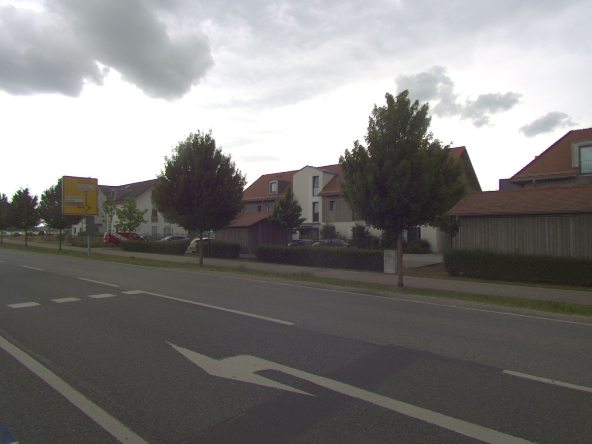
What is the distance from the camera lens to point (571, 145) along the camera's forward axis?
1221 inches

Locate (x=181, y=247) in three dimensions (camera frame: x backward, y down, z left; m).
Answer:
(-33.23, 2.16, 9.94)

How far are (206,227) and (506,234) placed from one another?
1452cm

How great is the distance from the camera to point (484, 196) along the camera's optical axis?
2026cm

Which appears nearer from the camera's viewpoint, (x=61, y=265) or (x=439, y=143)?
(x=439, y=143)

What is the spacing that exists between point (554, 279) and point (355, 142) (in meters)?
9.93

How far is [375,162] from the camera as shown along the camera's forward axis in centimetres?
1245

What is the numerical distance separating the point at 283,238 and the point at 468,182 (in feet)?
67.7

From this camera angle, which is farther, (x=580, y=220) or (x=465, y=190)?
(x=580, y=220)

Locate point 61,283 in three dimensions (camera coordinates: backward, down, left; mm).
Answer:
(-10848, 1713, 6709)

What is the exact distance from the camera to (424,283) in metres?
16.6

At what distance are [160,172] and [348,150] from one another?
36.1ft

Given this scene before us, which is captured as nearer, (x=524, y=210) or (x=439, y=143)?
(x=439, y=143)

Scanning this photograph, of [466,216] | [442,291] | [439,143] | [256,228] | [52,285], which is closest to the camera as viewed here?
[52,285]

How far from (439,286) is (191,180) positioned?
12606 millimetres

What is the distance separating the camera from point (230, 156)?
72.1 ft

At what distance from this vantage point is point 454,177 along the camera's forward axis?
42.0 feet

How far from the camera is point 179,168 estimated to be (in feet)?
66.5

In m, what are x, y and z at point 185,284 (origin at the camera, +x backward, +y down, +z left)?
(-11.02, 1.75, 3.19)

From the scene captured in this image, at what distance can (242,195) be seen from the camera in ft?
72.4

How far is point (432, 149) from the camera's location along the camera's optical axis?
13168mm

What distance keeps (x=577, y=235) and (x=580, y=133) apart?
70.1 ft

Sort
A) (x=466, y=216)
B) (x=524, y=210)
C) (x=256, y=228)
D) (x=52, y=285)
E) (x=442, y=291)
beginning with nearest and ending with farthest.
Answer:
1. (x=52, y=285)
2. (x=442, y=291)
3. (x=524, y=210)
4. (x=466, y=216)
5. (x=256, y=228)
